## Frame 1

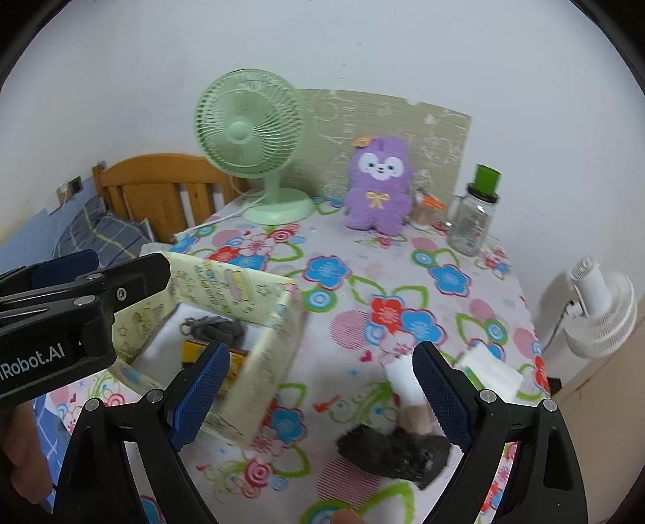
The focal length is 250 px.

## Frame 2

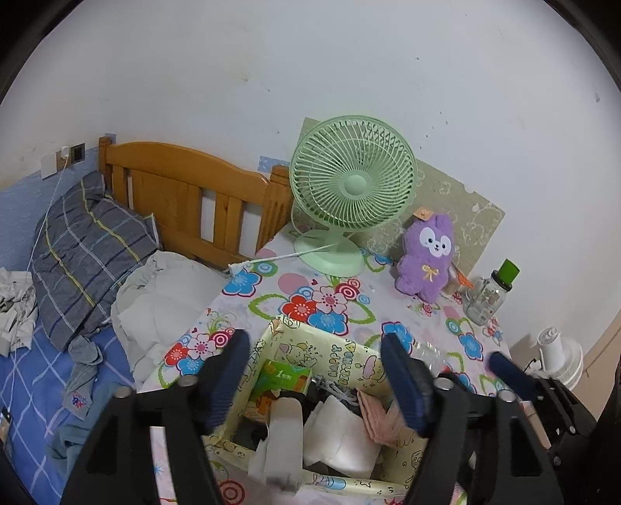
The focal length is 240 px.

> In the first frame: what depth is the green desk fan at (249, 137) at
35.8 cm
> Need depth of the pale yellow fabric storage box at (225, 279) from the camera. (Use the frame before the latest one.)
26.0 cm
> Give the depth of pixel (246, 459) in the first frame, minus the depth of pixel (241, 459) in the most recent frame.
5.6 cm
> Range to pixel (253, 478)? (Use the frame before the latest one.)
17.1 cm
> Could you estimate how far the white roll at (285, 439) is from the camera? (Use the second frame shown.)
14.7 cm
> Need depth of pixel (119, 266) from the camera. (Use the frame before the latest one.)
7.5 cm
